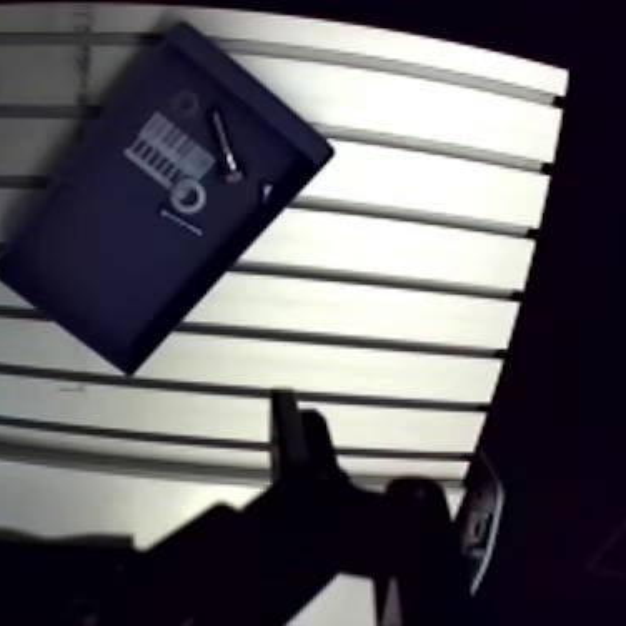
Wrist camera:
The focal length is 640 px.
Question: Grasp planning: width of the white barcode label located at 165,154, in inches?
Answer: 1.9

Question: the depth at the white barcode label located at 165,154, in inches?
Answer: 15.9

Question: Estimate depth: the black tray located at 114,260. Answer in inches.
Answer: 17.2

